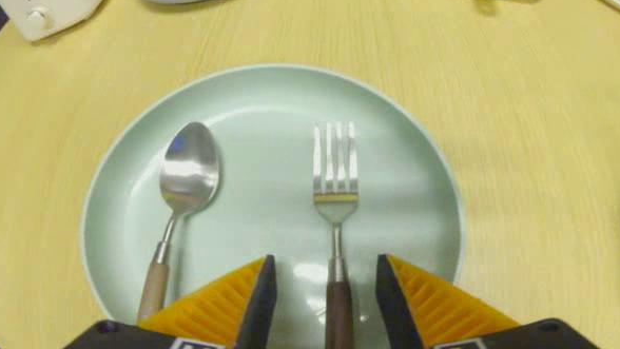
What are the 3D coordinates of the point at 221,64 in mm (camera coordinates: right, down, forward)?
(-69, -93, 240)

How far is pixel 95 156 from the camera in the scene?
8.39 inches

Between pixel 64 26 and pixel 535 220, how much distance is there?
0.475 meters

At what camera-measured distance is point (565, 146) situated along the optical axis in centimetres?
18.4

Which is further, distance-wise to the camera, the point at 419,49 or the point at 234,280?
the point at 419,49

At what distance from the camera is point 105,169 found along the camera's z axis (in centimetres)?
17.8

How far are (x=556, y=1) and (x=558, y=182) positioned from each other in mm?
251

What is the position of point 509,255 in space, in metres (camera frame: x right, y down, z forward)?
(0.109, 0.058, 0.163)

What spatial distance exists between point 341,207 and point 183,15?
0.252 metres

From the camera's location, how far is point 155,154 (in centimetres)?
19.9

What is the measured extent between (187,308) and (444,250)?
0.117 metres

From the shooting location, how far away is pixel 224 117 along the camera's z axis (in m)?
0.211

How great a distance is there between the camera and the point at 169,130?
0.665 feet

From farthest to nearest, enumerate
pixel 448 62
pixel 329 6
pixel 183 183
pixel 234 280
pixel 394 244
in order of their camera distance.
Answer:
pixel 329 6 → pixel 448 62 → pixel 183 183 → pixel 394 244 → pixel 234 280

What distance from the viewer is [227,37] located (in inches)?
9.97

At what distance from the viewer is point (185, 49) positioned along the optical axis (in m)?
0.252

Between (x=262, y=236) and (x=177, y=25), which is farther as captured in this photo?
(x=177, y=25)
